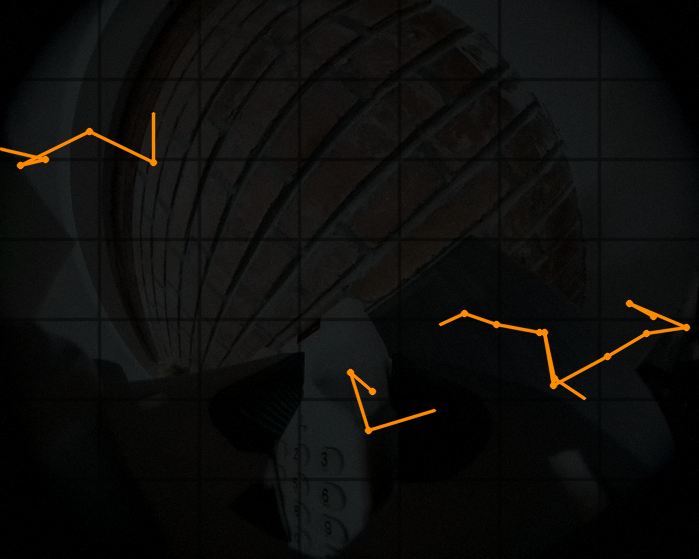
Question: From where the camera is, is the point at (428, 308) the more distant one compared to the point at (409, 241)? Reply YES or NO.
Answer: NO

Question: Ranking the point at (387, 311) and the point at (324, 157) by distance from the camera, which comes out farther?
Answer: the point at (387, 311)

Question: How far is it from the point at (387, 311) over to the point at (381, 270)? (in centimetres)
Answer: 5.5 centimeters

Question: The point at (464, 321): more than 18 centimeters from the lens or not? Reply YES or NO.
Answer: NO

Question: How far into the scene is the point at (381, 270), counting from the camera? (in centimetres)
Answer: 21.2 centimeters

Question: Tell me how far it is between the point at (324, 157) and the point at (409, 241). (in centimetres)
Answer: 13.6 centimeters

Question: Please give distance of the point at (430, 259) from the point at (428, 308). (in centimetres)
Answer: 7.1 centimeters

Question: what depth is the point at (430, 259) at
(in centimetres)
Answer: 19.5 centimeters

